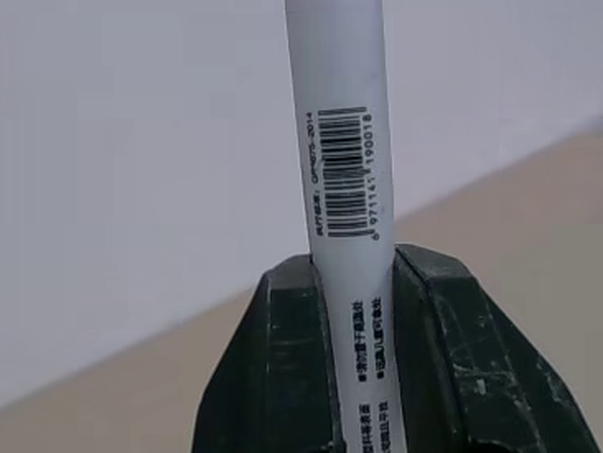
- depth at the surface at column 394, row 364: 0.096 m
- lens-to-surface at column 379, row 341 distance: 0.094 m
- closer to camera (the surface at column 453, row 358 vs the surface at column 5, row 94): The surface at column 453, row 358
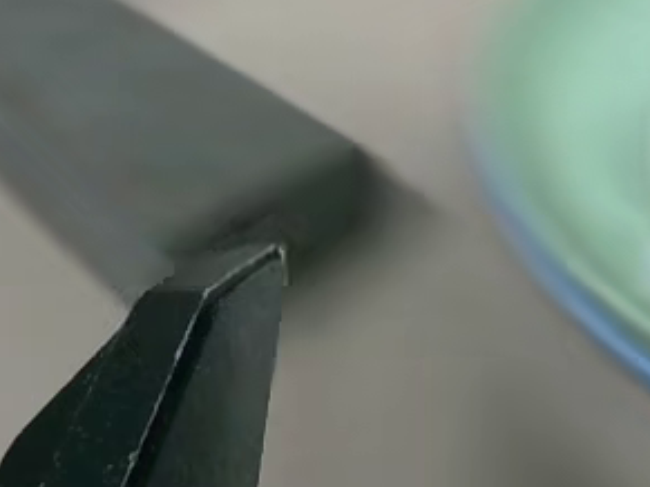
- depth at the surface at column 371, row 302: 0.177 m
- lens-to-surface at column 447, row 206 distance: 0.189 m
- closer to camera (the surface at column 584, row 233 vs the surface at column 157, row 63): The surface at column 584, row 233
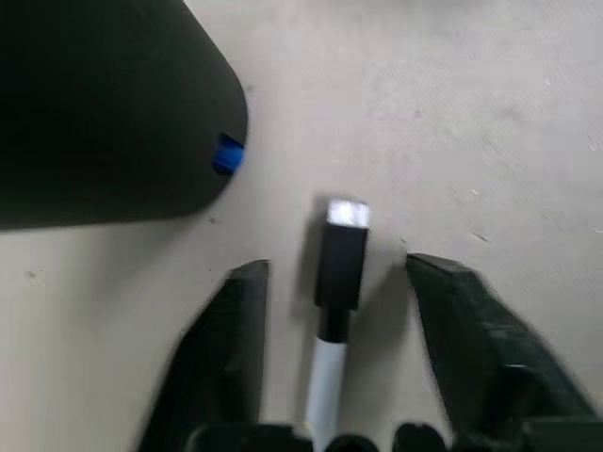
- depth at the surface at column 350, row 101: 0.111 m
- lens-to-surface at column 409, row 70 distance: 0.108 m
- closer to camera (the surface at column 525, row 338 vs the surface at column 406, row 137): The surface at column 525, row 338
